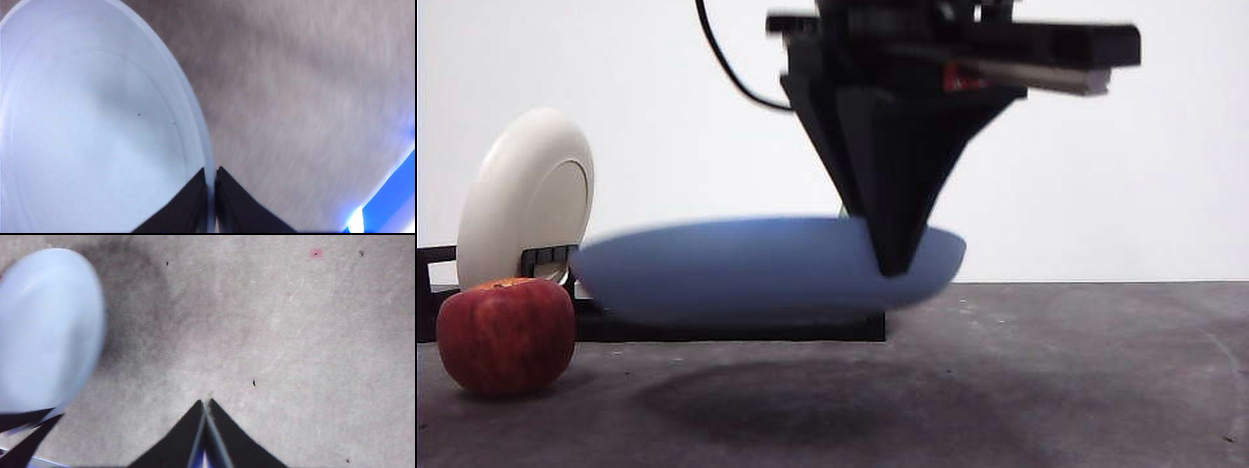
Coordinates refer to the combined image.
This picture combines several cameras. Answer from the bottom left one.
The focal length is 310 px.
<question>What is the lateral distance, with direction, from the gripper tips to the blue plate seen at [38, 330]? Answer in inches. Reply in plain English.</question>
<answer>With respect to the gripper tips, the lateral displacement of the blue plate seen at [38, 330] is 7.3 in to the left.</answer>
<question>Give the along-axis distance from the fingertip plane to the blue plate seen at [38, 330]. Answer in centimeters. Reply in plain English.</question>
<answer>In the gripper's forward direction, the gap from the tips to the blue plate seen at [38, 330] measures 21.7 cm.</answer>
